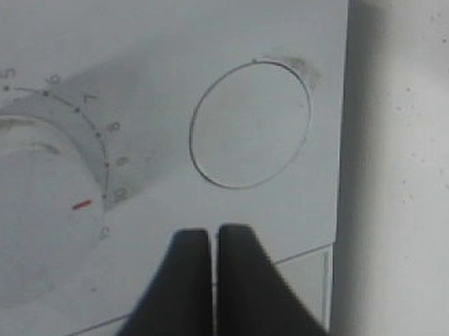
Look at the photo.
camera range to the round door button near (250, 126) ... 0.172 metres.
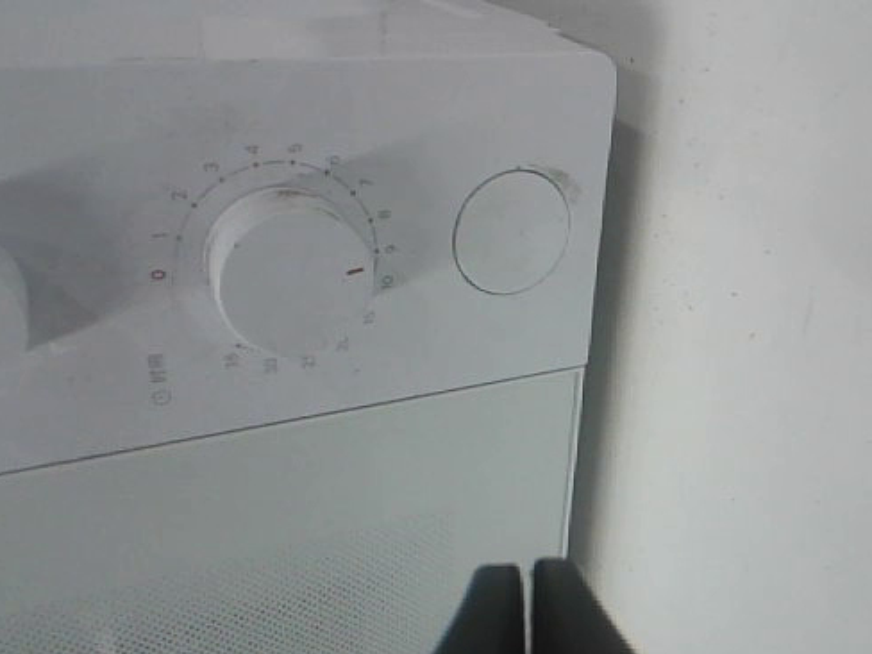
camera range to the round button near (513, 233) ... 0.244 metres.
